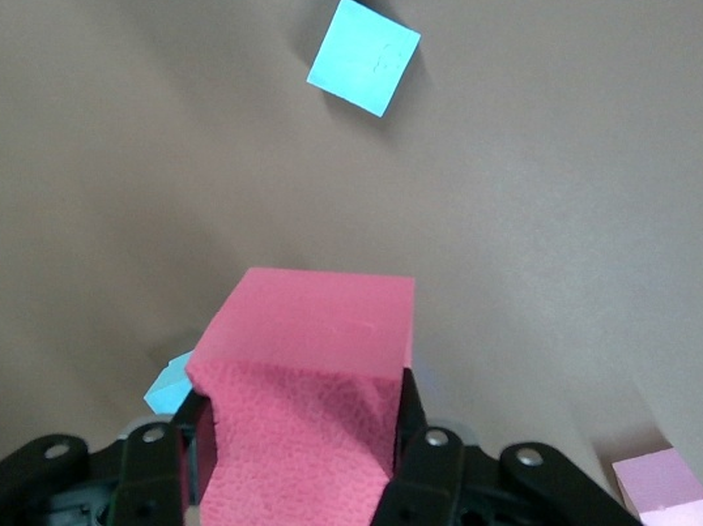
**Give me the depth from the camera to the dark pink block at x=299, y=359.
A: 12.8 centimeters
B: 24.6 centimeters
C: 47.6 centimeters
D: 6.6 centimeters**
A

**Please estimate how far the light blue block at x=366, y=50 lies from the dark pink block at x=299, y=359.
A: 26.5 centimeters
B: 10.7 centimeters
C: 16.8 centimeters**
A

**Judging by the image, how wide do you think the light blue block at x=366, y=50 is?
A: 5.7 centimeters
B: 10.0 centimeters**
A

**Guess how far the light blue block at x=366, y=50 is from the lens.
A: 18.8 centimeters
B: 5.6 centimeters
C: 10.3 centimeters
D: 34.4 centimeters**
D

